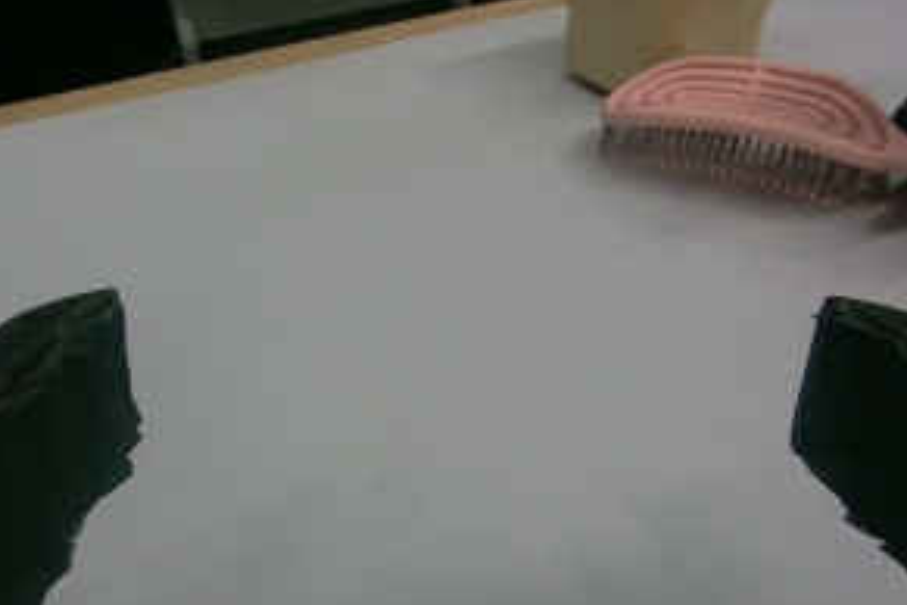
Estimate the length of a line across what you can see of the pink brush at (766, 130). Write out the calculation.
Physical size ~ 5.6 cm
Edge pixels: (755, 188), (779, 66)
Size in the image = sqrt((779 - 755)**2 + (188 - 66)**2) = 124 px
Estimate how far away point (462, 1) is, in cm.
181.9
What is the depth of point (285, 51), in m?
0.518
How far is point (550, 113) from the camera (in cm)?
36.3
